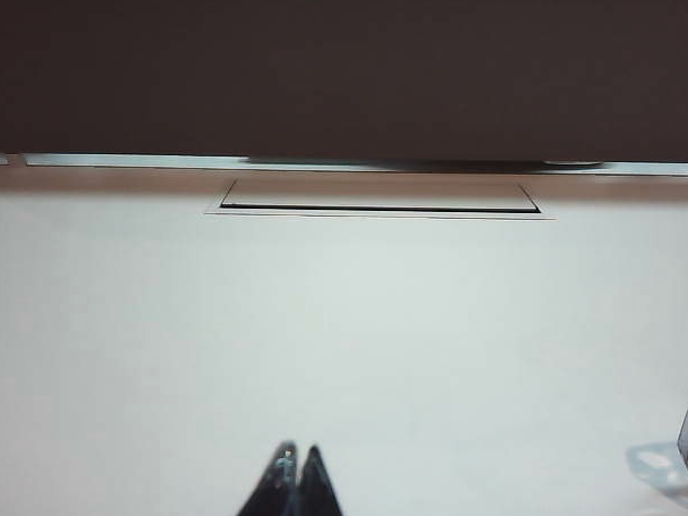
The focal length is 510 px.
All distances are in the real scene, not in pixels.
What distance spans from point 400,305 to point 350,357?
0.263ft

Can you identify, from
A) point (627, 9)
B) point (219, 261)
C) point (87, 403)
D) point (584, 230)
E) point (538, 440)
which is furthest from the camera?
point (627, 9)

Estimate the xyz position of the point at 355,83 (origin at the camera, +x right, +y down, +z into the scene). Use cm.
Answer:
(1.4, -22.1, 65.3)

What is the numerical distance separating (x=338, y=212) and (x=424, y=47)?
0.230 m

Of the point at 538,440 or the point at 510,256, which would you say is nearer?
the point at 538,440

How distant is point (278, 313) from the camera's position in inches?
16.54

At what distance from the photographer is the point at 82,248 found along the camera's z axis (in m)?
0.522

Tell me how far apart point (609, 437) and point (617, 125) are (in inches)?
19.62

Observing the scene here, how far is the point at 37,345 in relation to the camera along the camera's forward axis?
38.4 centimetres

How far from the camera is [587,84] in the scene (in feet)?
2.110

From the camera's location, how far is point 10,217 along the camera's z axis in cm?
59.1

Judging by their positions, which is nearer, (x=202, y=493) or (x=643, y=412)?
(x=202, y=493)

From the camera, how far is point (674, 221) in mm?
576

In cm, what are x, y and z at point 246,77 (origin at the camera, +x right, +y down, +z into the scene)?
(-12.3, -22.8, 65.5)

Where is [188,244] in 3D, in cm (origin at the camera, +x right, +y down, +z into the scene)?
(-15.9, -1.4, 53.0)

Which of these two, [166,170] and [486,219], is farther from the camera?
[166,170]

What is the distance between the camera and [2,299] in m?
0.439

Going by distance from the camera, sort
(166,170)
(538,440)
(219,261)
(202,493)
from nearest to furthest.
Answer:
(202,493) < (538,440) < (219,261) < (166,170)

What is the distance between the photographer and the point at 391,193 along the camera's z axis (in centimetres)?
65.7

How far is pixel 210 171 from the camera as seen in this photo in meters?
0.730

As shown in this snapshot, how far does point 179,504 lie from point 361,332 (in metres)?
0.176

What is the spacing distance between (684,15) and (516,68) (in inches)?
7.69

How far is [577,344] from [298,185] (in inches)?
16.25
